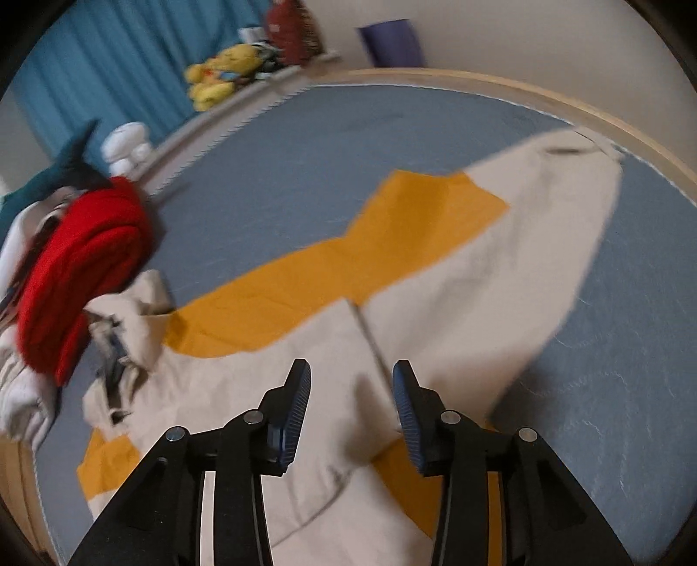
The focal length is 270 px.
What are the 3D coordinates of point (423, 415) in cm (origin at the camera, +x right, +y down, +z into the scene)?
(2.7, 4.4, 9.0)

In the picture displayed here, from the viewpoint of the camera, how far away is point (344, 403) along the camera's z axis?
202 millimetres

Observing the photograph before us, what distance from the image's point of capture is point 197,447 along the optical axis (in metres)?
0.06

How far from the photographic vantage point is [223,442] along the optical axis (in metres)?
0.06

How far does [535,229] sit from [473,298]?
11.9 centimetres

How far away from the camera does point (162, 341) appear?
0.27 meters

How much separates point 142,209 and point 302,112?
0.55 metres

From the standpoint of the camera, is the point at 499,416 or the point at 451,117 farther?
the point at 451,117

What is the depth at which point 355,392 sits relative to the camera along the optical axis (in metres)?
0.20

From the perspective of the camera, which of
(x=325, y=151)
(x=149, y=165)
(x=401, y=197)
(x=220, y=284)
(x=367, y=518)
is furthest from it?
(x=149, y=165)

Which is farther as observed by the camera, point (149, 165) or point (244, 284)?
point (149, 165)

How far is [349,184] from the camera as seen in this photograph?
0.38m

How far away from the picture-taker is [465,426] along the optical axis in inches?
3.11

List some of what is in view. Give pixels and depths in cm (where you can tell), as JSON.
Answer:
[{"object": "blue curtain", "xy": [109, 57]}, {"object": "jacket", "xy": [478, 262], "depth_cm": 22.0}, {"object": "red knit garment", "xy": [73, 270]}]

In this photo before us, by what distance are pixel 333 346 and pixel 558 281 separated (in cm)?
21.9

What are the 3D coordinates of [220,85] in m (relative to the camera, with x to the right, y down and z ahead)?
(-0.494, -0.805, 0.716)

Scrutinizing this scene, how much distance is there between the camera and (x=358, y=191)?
36.3 centimetres

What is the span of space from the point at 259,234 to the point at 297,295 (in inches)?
6.20
